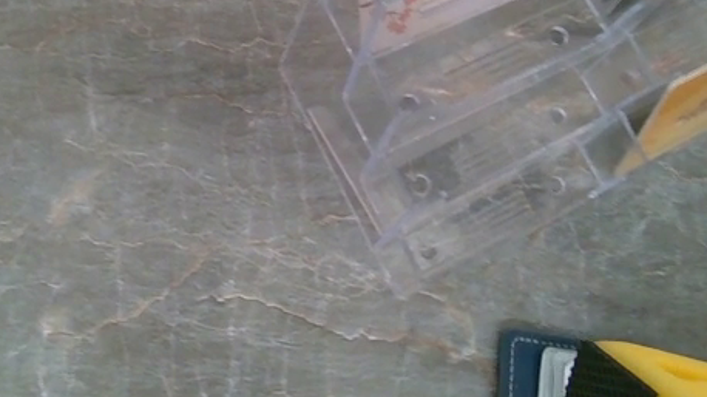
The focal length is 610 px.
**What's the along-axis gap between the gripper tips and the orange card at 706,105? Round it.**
About 15cm.

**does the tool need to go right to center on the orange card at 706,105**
Yes.

